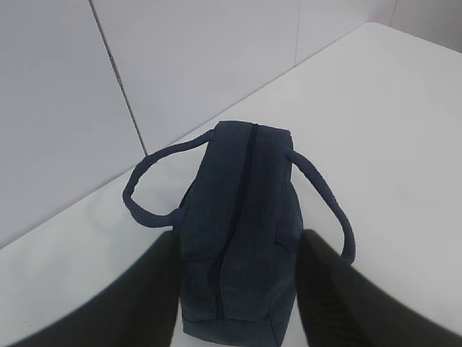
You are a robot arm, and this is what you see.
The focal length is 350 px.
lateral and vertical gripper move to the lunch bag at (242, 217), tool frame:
Right 0.7 cm; down 10.6 cm.
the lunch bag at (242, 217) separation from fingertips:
23.5 cm.
